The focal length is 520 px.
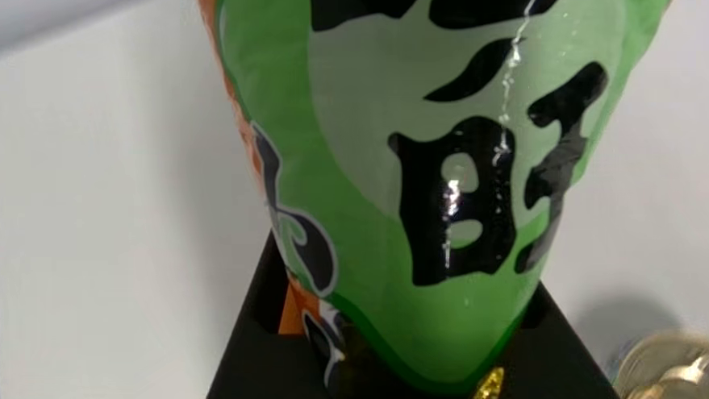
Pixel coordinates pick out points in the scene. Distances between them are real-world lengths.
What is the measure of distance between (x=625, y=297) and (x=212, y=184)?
265 millimetres

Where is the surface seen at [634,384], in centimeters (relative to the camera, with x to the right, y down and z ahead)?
(13.6, 9.0, 25.6)

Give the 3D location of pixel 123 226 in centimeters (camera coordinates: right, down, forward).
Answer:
(-15.9, 1.9, 35.4)

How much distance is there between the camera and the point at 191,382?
0.319m

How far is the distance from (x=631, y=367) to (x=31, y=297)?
0.369 m

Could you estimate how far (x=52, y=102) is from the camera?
15.31 inches

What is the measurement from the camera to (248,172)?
1.154 ft

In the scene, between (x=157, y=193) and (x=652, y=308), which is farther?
(x=157, y=193)

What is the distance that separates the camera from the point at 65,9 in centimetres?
40.0

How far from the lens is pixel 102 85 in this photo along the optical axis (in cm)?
38.7

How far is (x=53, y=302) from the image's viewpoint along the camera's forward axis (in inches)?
13.61

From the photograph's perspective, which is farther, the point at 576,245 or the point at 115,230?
the point at 115,230

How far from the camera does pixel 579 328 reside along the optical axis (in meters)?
0.298

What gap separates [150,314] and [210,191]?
0.089m

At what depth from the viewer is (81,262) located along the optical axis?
35.1 cm

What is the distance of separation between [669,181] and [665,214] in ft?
0.067

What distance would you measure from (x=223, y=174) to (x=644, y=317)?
0.892 feet

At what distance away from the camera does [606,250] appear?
307 mm

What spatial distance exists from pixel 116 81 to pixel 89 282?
0.150m

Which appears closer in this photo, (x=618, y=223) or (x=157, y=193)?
(x=618, y=223)

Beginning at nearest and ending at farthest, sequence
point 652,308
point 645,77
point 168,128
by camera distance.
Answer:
point 652,308, point 645,77, point 168,128

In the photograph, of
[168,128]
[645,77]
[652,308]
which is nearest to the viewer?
[652,308]

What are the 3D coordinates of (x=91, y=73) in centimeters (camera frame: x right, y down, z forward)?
(-20.2, -9.7, 39.1)
